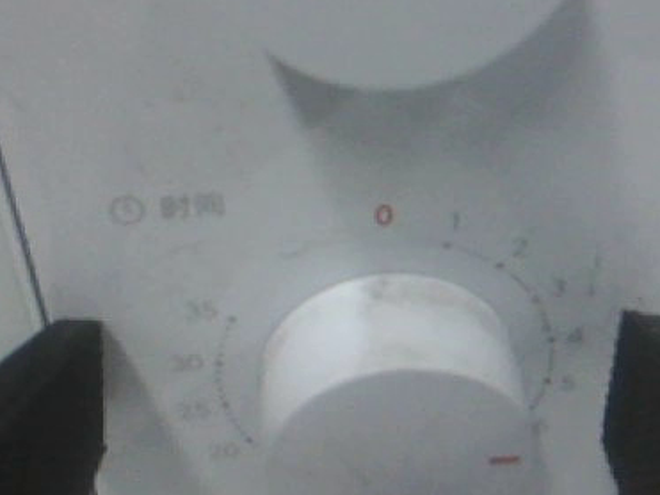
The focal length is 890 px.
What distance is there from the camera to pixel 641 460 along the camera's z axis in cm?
11.2

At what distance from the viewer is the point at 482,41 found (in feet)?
0.27

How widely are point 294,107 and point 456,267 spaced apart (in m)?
0.03

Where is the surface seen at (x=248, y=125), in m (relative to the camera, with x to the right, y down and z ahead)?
(-0.010, -0.015, 0.106)

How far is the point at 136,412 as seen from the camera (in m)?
0.14

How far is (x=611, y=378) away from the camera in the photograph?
0.12 meters

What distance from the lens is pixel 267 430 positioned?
4.65 inches

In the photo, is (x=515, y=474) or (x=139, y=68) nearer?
(x=139, y=68)

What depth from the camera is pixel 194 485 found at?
0.477 ft

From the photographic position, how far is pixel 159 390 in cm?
13.3

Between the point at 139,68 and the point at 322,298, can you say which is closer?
the point at 139,68

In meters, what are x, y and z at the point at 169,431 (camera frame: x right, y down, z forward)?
(-0.024, 0.027, 0.138)

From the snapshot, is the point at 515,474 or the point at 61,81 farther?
the point at 515,474

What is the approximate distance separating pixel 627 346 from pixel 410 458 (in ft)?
0.10

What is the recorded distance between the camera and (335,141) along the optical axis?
10.8 cm

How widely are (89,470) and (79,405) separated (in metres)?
0.01

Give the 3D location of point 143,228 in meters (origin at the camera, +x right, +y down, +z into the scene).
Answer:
(-0.024, -0.002, 0.115)

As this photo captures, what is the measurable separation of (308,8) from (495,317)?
0.06 m

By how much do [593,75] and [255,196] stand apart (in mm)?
44

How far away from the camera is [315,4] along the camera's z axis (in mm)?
80

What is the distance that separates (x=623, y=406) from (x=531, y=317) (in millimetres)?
17
